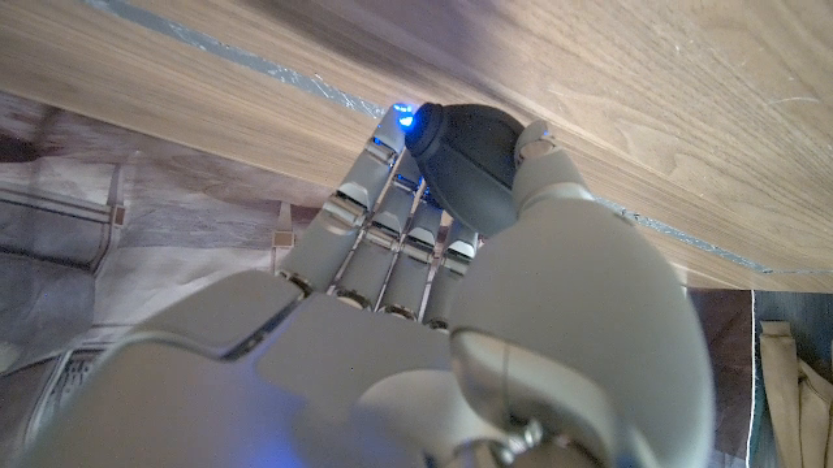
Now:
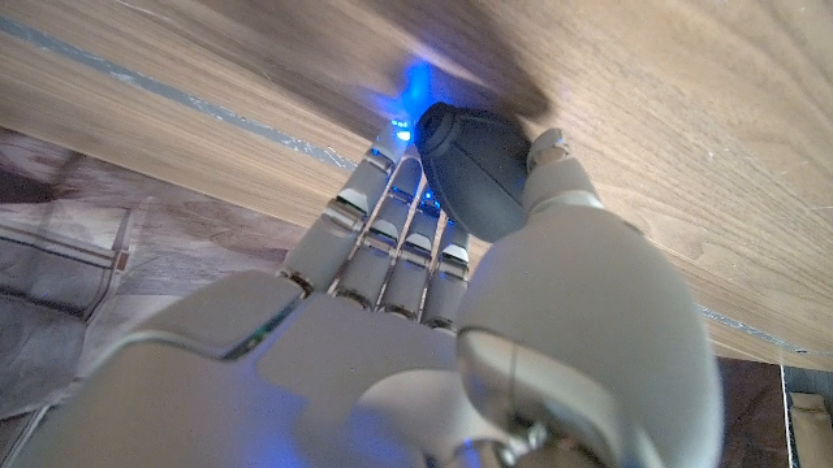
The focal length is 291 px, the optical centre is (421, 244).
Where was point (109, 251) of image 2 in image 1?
[105, 206]
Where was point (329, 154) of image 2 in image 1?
[317, 83]
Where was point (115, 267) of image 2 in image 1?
[113, 221]
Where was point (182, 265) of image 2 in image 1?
[180, 218]
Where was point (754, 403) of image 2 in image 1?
[726, 329]
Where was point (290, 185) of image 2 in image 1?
[279, 126]
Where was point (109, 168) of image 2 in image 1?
[91, 123]
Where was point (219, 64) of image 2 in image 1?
out of view
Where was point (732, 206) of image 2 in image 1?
[699, 107]
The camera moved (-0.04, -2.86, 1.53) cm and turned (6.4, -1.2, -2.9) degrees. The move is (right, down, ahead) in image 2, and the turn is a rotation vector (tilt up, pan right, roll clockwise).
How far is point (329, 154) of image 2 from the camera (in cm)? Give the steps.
Match in image 1: (317, 83)
Lens distortion: small, but non-square pixels can throw off triangulation
Estimated depth ≈ 21.9 cm
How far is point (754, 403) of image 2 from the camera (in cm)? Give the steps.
Match in image 1: (726, 329)
Lens distortion: small, but non-square pixels can throw off triangulation
Estimated depth ≈ 75.4 cm
